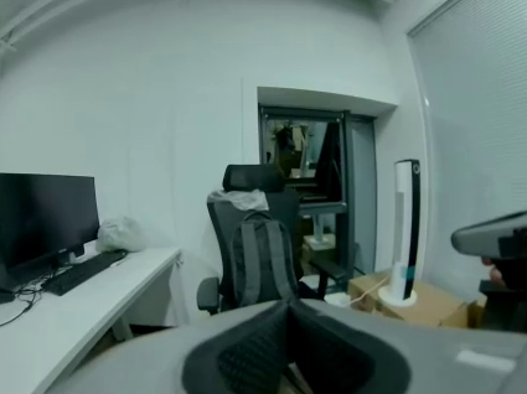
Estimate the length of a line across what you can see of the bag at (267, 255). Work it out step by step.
Real span ~ 27.6 cm
Edge pixels: (232, 261), (291, 252)
Span in pixels = sqrt((291 - 232)**2 + (261 - 252)**2) = 60 px
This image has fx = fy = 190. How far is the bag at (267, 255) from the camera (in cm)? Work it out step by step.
Depth = focal length * real span / span in pixels = 190 * 27.6 / 60 = 87.4 cm
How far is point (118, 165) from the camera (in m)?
1.15
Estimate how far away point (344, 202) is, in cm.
175.5
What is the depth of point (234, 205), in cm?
109.3
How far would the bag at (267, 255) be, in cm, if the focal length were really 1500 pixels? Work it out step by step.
Depth = focal length * real span / span in pixels = 1500 * 27.6 / 60 = 690.0 cm
